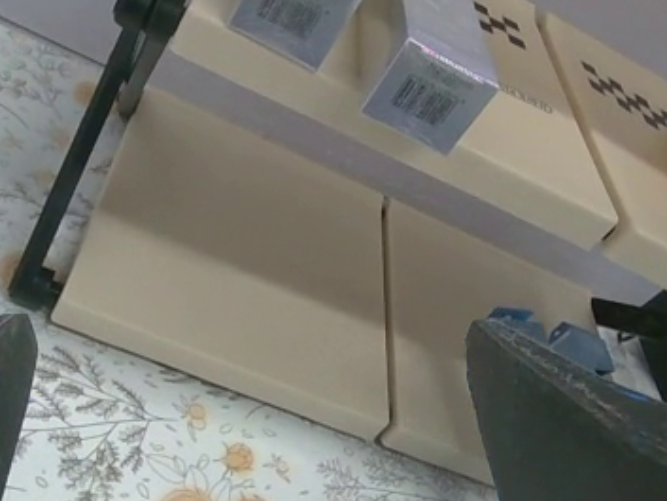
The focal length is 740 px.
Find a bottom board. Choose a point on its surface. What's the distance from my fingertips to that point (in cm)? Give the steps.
Where the fingertips would meet: at (248, 336), depth ≈ 14.9 cm
Bottom board: at (229, 263), depth ≈ 52.0 cm
Forward = object depth - fingertip depth = 52.0 - 14.9 = 37.1 cm
Right of the fingertips ≈ -1.7 cm
Down from the fingertips ≈ -0.6 cm
Straight-line distance = sqrt(forward^2 + right^2 + down^2) = sqrt(37.1^2 + (-1.7)^2 + (-0.6)^2) = 37.1 cm
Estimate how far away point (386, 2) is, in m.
0.344
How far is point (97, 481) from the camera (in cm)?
40.5
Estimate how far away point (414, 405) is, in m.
0.512
